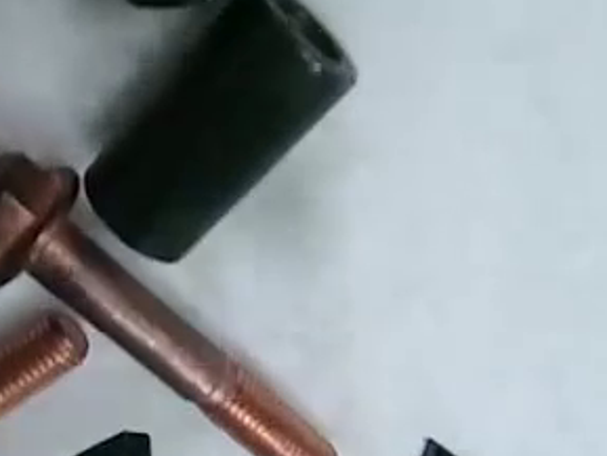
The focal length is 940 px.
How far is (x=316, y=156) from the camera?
13.4 cm

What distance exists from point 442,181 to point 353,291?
0.070 feet

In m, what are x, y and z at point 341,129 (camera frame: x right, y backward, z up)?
(0.005, -0.133, 0.013)

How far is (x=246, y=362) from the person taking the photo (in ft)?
0.494

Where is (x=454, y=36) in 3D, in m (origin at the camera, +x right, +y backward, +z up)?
(0.019, -0.127, 0.024)

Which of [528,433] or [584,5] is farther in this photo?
[528,433]

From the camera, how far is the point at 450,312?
14.7cm

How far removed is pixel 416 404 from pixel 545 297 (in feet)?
0.088

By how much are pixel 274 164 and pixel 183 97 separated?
0.015 m

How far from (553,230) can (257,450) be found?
5.6cm

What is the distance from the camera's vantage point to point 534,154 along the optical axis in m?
0.136

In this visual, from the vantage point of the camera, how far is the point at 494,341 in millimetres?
150

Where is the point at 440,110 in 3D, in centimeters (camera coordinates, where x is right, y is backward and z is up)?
(1.8, -13.2, 1.5)

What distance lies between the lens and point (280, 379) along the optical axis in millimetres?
152

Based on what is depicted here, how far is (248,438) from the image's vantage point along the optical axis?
0.147 m

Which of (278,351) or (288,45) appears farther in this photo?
(278,351)

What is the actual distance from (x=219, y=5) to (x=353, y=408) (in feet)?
0.226

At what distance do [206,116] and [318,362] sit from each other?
0.051 meters

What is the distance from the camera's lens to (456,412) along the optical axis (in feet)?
0.514

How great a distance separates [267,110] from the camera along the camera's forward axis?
11.6 cm

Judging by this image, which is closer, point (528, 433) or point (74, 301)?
point (74, 301)
